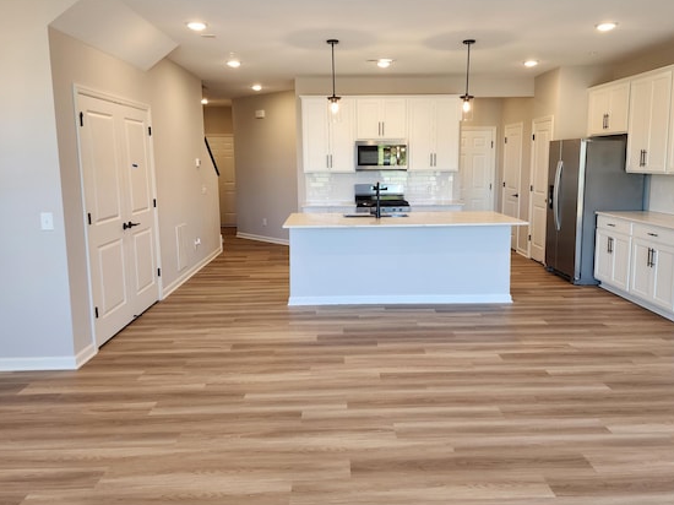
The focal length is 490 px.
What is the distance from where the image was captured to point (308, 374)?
3.52 m

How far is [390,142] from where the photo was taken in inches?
268

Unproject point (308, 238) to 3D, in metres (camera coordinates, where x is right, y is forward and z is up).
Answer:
(-0.30, 5.15, 0.15)

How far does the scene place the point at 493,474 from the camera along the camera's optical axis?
2346 mm

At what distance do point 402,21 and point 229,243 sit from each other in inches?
237

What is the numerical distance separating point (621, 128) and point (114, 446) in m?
5.75

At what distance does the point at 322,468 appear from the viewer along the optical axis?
2.44m

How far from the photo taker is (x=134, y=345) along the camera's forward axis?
166 inches

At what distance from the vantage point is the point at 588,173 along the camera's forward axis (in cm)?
554

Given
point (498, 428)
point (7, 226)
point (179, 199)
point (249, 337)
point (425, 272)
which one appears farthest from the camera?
point (179, 199)

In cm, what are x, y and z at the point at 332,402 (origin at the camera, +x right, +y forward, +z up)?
(-2, 310, -93)

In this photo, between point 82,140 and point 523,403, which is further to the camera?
point 82,140

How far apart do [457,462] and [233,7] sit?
11.7 ft

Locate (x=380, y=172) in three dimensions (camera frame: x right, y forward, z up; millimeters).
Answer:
(645, 7190, 1185)

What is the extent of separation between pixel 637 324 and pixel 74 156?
16.3 ft

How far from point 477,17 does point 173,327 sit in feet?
12.7

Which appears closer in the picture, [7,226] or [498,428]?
[498,428]

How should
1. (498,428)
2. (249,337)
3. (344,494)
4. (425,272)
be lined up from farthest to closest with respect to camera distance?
(425,272), (249,337), (498,428), (344,494)

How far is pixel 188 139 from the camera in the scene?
21.3 feet

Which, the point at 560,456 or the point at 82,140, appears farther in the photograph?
the point at 82,140

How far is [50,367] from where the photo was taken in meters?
3.71

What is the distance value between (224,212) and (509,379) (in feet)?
31.2

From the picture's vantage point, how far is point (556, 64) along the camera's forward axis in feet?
20.0
